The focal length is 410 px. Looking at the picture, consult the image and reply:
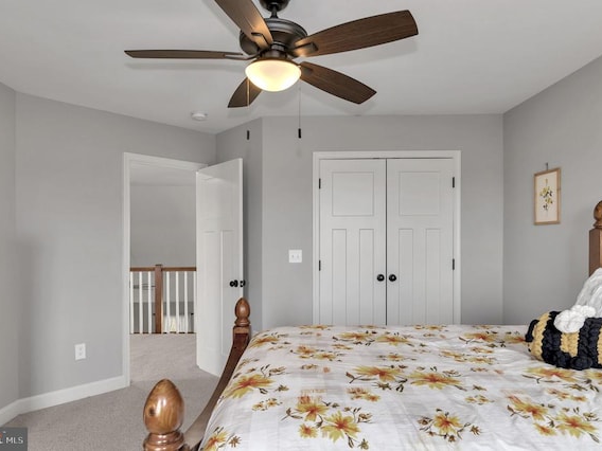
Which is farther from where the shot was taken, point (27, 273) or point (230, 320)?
point (230, 320)

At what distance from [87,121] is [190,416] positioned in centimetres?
259

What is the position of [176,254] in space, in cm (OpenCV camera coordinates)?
(-255, 60, 843)

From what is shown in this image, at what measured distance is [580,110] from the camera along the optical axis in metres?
2.79

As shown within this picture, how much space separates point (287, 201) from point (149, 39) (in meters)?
1.84

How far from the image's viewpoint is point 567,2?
2.01m

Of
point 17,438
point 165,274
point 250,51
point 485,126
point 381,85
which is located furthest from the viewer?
point 165,274

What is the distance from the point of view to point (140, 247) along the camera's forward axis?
833 cm

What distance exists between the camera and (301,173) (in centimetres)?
381

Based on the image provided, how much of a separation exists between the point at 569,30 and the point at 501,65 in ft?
1.57

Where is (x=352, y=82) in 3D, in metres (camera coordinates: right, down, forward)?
(0.24, -0.68, 1.97)

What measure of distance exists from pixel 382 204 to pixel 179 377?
2.55 metres

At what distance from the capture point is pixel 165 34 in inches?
89.3

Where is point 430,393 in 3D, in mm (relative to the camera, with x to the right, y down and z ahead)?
(412, 534, 1325)

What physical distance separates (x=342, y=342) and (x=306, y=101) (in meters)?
2.13

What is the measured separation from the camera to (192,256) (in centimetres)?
847

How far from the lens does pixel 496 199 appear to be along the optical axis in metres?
3.77

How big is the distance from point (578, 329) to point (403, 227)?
86.1 inches

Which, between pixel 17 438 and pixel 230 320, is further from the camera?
pixel 230 320

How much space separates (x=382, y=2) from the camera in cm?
199

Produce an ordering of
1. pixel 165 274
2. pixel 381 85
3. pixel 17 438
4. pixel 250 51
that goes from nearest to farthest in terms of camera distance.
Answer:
pixel 250 51
pixel 17 438
pixel 381 85
pixel 165 274

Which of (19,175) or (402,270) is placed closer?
(19,175)

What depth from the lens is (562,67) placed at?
2764mm
